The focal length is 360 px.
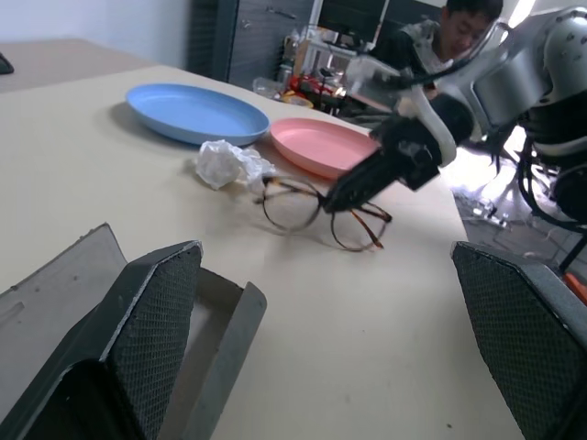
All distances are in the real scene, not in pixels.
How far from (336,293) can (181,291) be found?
209 mm

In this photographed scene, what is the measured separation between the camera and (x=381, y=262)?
1.088 ft

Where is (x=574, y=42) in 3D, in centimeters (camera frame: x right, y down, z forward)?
(20.8, -13.4, 26.3)

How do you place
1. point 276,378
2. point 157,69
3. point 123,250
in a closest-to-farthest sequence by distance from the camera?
point 276,378
point 123,250
point 157,69

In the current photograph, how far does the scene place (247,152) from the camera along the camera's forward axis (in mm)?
375

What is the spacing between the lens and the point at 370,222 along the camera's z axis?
0.39 m

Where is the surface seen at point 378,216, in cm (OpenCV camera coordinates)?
(9.3, -0.6, 40.1)

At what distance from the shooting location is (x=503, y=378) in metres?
0.08

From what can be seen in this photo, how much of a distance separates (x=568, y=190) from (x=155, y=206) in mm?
376

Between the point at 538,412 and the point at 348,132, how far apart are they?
573mm

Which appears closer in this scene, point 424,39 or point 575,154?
point 575,154

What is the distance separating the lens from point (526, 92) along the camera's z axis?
277mm

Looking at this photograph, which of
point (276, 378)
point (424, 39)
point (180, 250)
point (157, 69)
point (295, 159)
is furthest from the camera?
point (424, 39)

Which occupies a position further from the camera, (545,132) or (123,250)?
(545,132)

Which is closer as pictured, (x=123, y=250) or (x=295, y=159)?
(x=123, y=250)

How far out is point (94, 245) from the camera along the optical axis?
0.23m

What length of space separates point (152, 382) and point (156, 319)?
0.01 m

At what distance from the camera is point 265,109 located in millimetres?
659

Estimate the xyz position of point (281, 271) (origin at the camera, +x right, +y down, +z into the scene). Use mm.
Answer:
(-10, 40, 288)

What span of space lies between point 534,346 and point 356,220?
1.046 ft

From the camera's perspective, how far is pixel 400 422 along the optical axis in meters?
0.20

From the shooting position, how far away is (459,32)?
1.08 metres

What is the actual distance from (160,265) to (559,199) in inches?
15.06
